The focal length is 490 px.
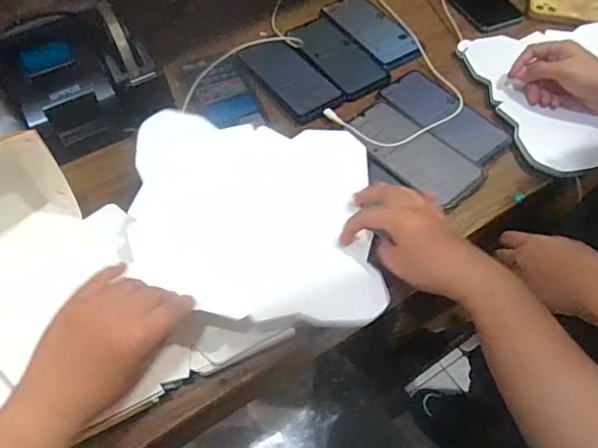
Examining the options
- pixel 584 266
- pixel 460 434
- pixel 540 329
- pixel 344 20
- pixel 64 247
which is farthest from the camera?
pixel 460 434

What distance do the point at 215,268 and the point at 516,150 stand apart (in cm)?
36.9

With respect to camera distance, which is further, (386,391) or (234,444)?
(386,391)

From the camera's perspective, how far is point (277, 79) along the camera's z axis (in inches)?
25.37

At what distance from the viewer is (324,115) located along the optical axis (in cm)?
61.6

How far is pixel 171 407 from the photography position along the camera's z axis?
1.388ft

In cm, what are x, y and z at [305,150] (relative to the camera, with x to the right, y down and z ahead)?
(0.7, -8.0, 53.4)

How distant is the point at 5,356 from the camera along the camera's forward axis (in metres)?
0.420

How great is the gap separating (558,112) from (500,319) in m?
0.343

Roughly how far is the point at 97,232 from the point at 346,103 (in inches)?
13.21

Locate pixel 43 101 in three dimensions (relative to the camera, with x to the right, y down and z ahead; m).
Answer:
(-0.289, -0.138, 0.547)

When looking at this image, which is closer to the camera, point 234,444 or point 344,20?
point 344,20

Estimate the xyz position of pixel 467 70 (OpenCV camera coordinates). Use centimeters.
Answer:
(22.1, -20.2, 65.8)

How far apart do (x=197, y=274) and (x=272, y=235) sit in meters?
0.087

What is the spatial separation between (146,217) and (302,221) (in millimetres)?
158

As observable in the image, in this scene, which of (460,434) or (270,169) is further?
(460,434)

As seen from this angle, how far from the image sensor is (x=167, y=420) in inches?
16.51

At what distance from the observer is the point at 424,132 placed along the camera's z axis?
59.1cm

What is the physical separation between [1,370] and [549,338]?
1.448 ft

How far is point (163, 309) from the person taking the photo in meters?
0.367

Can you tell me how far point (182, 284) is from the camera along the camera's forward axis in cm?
47.8

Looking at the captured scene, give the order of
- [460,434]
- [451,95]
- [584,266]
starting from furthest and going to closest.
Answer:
1. [460,434]
2. [451,95]
3. [584,266]

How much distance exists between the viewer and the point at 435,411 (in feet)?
3.616
